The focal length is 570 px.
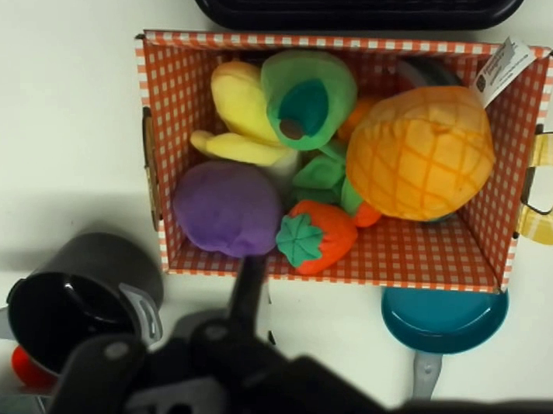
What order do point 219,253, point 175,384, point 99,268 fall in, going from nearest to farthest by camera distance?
point 175,384
point 219,253
point 99,268

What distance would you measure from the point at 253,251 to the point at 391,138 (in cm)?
13.7

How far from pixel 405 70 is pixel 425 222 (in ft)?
0.420

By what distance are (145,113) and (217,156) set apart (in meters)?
0.069

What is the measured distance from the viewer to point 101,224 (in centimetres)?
54.3

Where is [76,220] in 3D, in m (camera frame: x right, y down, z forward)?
(-0.186, 0.013, 0.544)

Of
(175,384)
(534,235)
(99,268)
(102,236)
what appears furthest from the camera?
(102,236)

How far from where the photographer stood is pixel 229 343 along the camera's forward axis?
0.113m

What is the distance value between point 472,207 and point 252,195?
0.181 metres

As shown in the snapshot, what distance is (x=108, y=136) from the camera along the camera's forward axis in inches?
19.77

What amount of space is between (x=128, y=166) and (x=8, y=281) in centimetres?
19.0

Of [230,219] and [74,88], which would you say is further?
[74,88]

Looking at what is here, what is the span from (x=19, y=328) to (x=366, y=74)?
365 millimetres

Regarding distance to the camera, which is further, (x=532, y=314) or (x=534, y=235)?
(x=532, y=314)

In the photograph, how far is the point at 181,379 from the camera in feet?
0.373

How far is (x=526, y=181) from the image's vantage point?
14.65 inches

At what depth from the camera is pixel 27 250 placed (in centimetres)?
56.5

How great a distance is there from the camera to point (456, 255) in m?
0.436

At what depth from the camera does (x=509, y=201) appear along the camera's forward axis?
0.391 m

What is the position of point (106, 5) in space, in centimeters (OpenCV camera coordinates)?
(-13.3, -15.8, 45.2)

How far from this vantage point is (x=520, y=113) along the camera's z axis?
1.220 ft

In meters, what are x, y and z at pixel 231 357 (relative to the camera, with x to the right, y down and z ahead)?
(-0.008, 0.028, 0.108)
